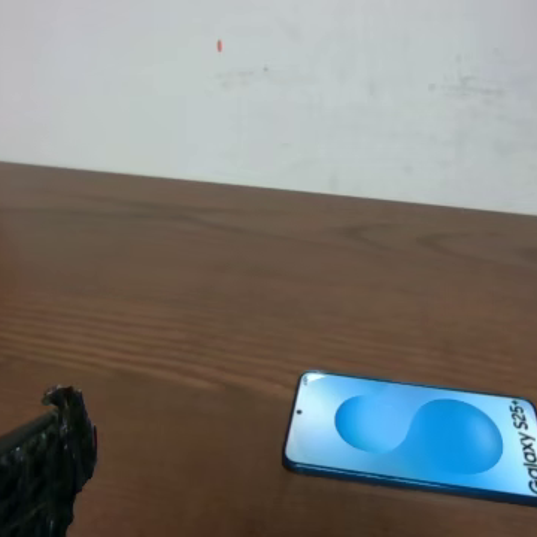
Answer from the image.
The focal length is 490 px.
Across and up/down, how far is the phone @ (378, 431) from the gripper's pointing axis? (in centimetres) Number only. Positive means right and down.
(3.3, 14.6)
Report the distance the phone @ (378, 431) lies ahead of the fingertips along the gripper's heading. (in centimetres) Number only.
15.0
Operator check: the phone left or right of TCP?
right
